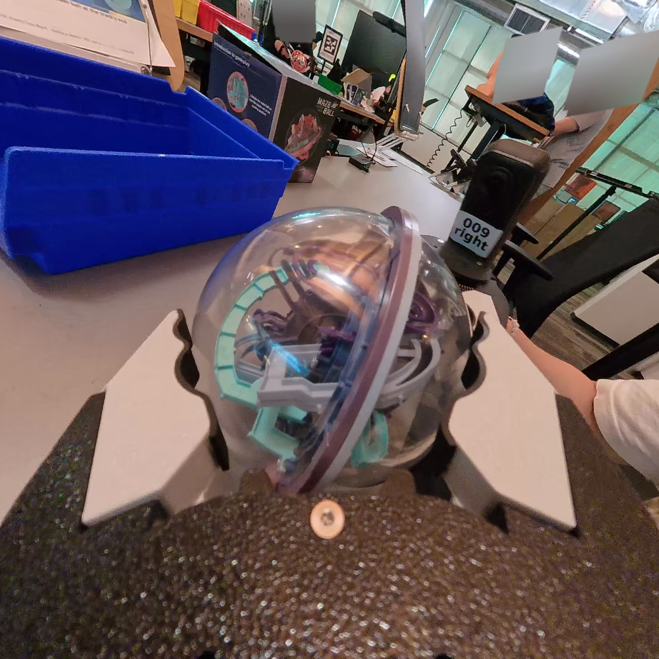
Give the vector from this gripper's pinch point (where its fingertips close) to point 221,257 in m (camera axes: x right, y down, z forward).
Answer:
(-0.129, -0.072, 0.178)

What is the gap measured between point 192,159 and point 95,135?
0.699 ft

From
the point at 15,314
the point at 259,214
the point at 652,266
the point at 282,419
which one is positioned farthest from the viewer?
the point at 652,266

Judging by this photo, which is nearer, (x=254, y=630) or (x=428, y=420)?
(x=254, y=630)

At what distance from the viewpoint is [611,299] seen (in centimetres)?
315.5

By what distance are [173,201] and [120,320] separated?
12.2cm

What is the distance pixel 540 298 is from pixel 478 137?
193.68 inches

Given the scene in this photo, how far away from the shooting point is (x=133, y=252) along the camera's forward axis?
0.269 meters

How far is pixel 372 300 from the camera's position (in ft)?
0.324

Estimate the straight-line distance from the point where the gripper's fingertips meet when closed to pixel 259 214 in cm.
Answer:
28.5

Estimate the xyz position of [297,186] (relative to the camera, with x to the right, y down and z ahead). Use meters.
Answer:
(-0.070, -0.310, 0.599)

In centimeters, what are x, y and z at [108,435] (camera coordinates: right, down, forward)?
(-5.5, 2.6, 6.9)

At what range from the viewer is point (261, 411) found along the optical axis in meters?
0.105

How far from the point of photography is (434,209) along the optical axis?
3.289 feet

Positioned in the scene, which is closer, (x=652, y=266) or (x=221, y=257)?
(x=221, y=257)

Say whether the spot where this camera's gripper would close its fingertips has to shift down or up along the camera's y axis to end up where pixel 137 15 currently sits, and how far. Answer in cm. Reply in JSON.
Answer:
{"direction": "up", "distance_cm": 37.5}

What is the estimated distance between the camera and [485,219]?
22.6 cm

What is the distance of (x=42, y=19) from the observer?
0.907ft

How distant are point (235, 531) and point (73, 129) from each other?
476mm

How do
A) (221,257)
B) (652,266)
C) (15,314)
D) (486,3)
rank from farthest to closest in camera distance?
(486,3), (652,266), (221,257), (15,314)

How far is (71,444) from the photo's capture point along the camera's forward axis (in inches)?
2.61

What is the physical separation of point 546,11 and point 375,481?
23.717 ft

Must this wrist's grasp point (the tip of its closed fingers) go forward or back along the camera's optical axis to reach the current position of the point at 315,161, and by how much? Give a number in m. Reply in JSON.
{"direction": "forward", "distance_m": 0.457}

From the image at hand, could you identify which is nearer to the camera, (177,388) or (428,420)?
(177,388)

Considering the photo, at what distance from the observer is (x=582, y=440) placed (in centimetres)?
6.8

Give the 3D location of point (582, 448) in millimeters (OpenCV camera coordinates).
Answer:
(60, 28, 66)

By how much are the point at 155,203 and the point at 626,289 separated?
4437mm
